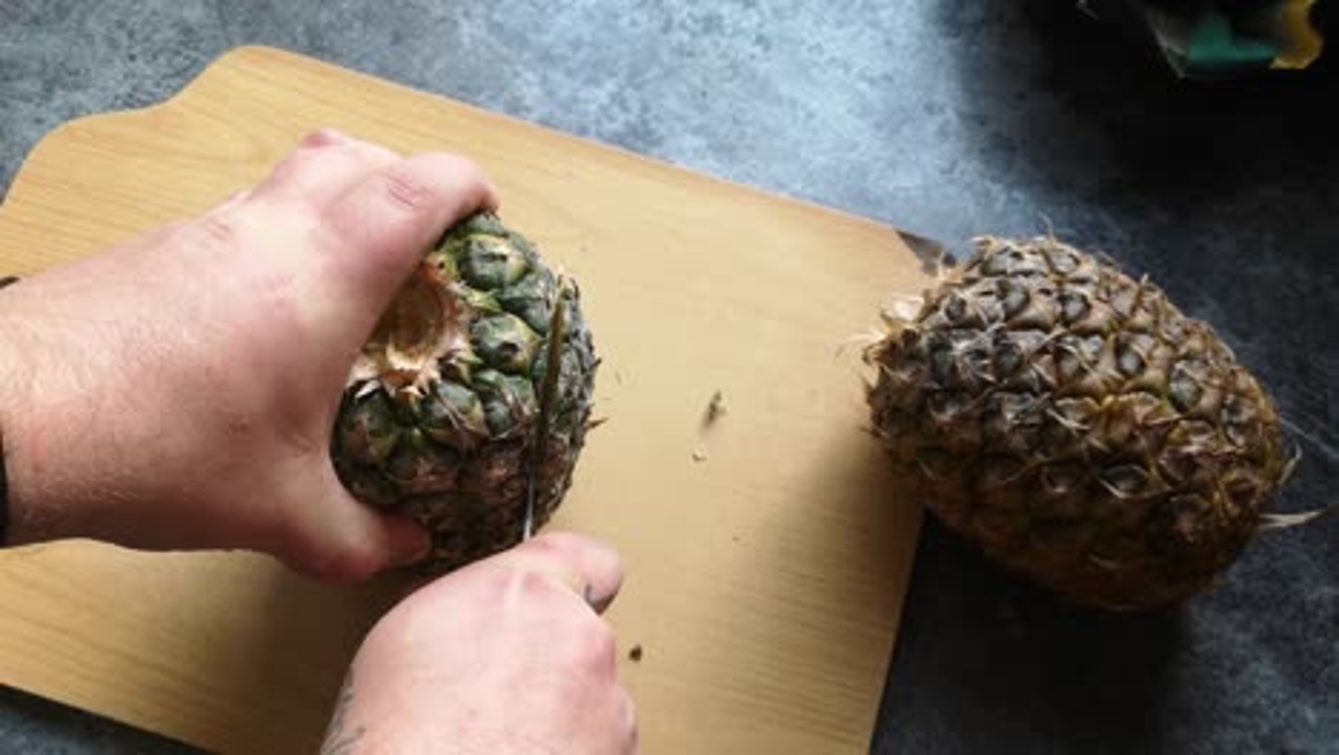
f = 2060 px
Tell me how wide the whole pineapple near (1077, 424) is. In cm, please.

Best guess: 11.6 cm.

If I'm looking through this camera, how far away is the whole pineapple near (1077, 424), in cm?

I'd estimate 74.5 cm.

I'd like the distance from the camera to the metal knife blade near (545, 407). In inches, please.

Estimated at 28.1 in.

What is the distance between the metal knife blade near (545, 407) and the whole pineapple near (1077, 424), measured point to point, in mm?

Roughly 193 mm in a straight line.

